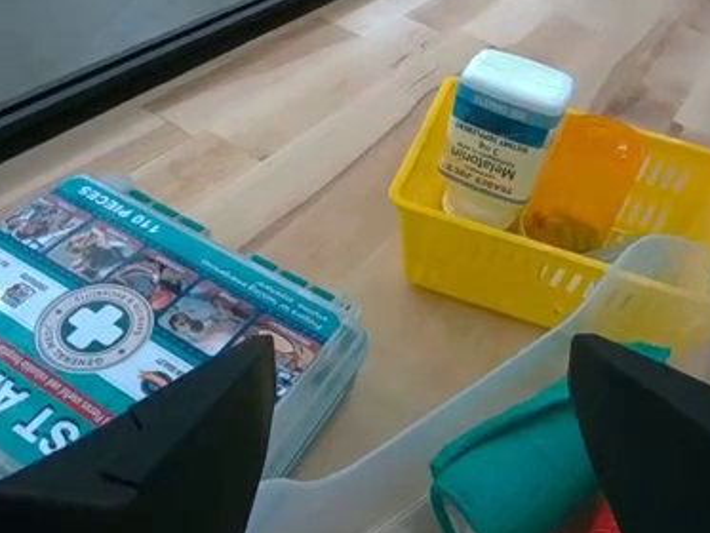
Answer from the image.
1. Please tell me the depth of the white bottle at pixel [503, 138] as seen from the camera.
10.6 inches
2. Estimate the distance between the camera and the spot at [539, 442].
8.2 inches
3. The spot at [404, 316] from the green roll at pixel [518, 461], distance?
3.6 inches
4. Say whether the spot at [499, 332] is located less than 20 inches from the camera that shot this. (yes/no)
yes
